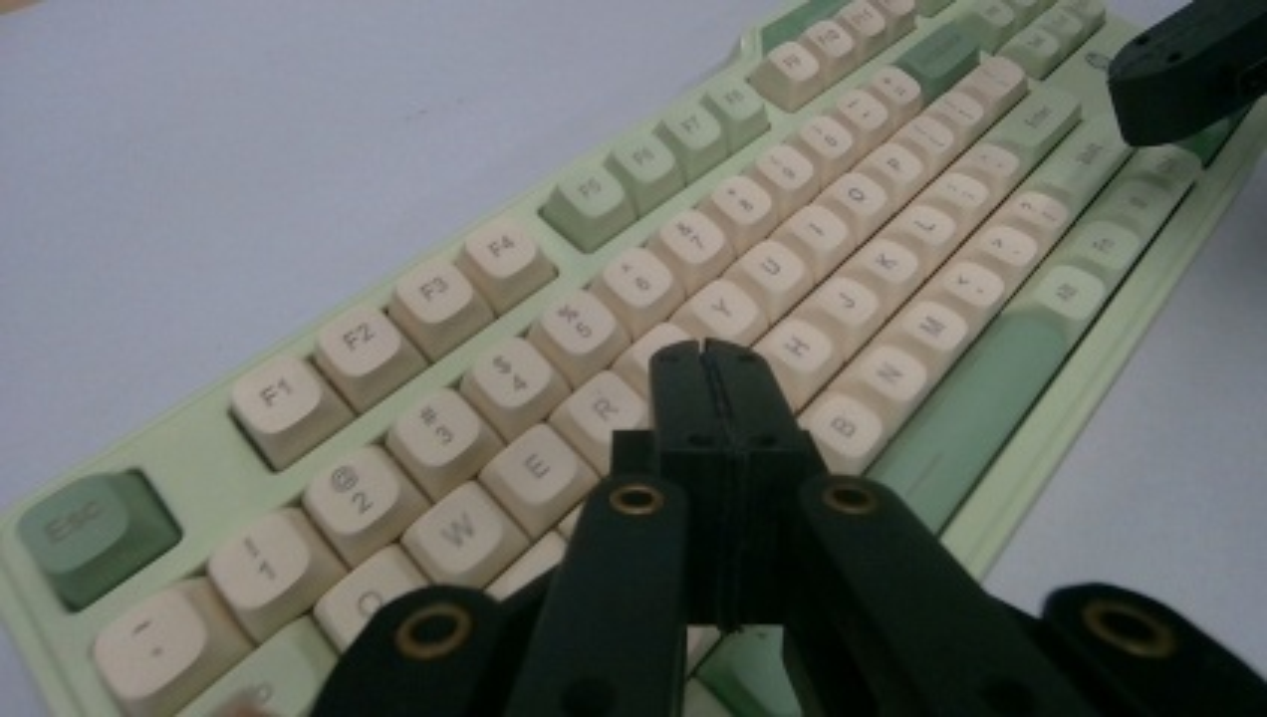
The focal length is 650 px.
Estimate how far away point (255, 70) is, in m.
0.25
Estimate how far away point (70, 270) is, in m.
0.20
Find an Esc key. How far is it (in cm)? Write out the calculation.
Position in the image: (91, 530)
Edge pixels: (69, 486), (128, 576)
Size in the image = sqrt((128 - 69)^2 + (576 - 486)^2) = 108 px
Actual size ≈ 1.9 cm
Depth = focal length * actual size / size in the image = 650 * 1.9 / 108 = 11.4 cm
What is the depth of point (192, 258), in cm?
19.8
